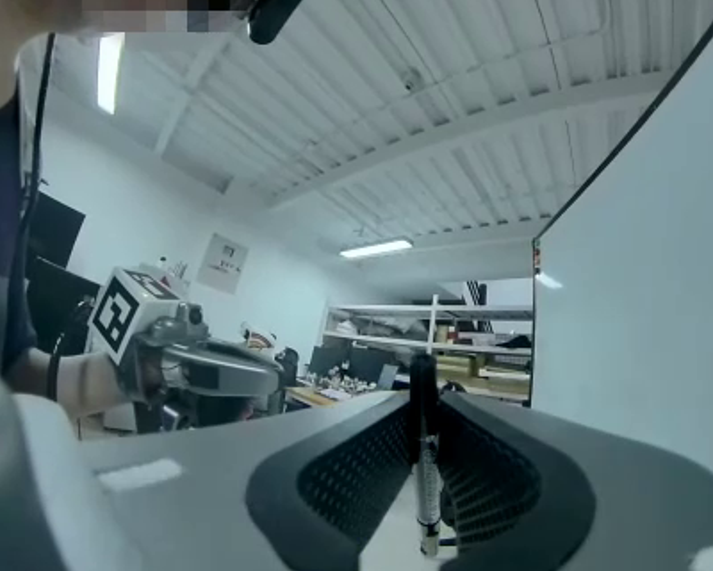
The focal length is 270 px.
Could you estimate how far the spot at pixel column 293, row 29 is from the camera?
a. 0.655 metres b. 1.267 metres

b. 1.267 metres

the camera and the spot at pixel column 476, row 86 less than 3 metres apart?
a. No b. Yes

b. Yes

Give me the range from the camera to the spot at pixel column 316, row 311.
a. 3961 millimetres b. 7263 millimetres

a. 3961 millimetres

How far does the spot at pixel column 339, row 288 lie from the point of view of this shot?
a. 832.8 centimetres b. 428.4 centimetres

b. 428.4 centimetres

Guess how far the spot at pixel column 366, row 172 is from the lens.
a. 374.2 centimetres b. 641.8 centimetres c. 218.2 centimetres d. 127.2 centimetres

c. 218.2 centimetres

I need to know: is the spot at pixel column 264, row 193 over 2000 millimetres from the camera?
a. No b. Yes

b. Yes

